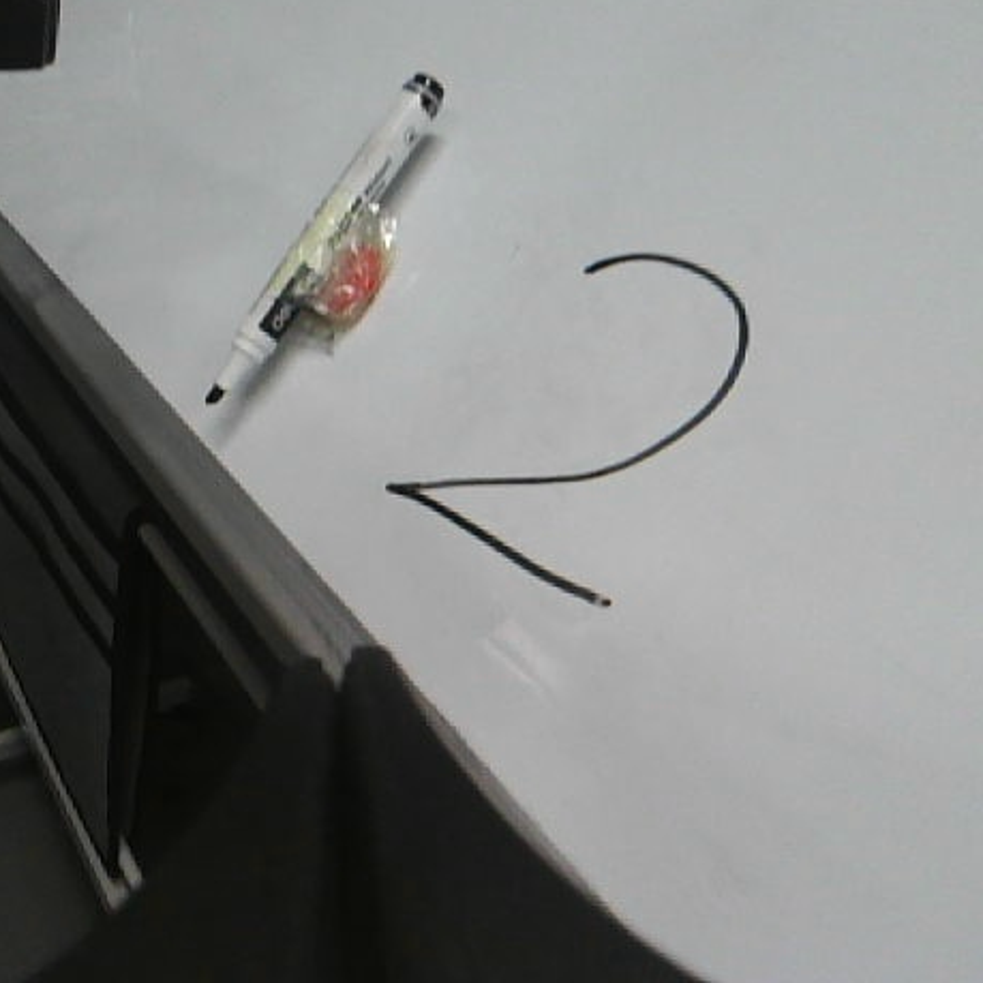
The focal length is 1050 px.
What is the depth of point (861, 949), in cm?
20.5
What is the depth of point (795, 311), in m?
0.272
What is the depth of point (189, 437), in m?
0.390
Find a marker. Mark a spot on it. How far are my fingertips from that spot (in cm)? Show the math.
Where the fingertips would meet: at (348, 731), depth: about 11.7 cm
Marker: at (384, 153), depth: about 36.7 cm
Forward = object depth - fingertip depth = 36.7 - 11.7 = 25.0 cm
Right of the fingertips: about 1.4 cm
Down from the fingertips: about -13.5 cm
Total distance = sqrt(forward^2 + right^2 + down^2) = sqrt(25.0^2 + 1.4^2 + (-13.5)^2) = 28.4 cm
